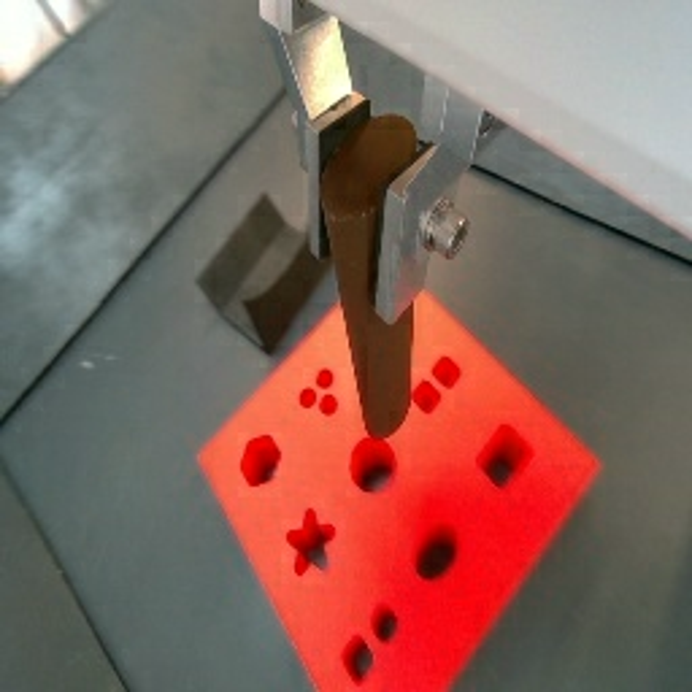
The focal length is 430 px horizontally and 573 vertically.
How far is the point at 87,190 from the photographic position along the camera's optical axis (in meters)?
0.530

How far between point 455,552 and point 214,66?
56.6 centimetres

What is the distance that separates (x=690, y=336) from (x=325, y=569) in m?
0.364

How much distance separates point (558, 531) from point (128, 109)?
60.6cm

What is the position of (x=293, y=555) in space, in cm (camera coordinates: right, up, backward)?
(-3.4, -11.8, -32.2)

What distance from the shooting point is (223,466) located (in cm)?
36.4

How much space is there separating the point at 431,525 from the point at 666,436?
21.5 cm

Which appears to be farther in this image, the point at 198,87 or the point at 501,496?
the point at 198,87

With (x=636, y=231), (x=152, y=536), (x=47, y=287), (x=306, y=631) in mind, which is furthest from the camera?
(x=47, y=287)

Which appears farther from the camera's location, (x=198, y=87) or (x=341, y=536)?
(x=198, y=87)

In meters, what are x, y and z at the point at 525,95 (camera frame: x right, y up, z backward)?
(0.029, 0.030, -0.066)

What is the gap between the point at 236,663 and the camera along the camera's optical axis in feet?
1.131

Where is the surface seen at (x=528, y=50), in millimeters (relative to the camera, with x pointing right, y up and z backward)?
(28, 34, -63)

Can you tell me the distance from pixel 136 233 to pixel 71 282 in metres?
0.090

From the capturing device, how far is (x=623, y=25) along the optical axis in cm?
5.6

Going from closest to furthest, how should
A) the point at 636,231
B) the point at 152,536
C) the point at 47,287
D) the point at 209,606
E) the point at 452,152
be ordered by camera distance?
the point at 452,152 → the point at 209,606 → the point at 152,536 → the point at 636,231 → the point at 47,287

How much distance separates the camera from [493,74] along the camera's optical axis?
2.66 inches

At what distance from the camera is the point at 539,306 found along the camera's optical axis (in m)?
0.424

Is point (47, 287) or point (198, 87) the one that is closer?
point (47, 287)

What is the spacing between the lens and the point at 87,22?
0.526 meters

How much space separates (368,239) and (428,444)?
23.5 cm

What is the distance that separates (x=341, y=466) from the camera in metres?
0.344

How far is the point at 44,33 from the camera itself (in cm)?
59.5
